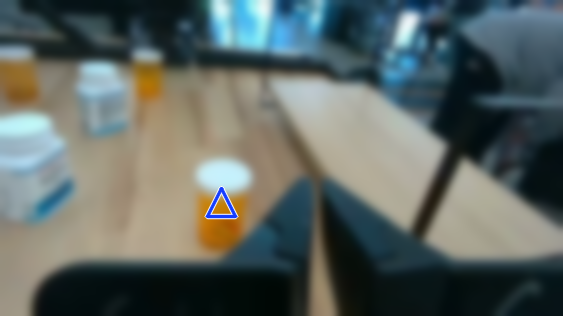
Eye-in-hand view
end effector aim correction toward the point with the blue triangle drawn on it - Left: 6.2 cm, down: 8.6 cm.
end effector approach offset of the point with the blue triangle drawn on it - 13.1 cm.
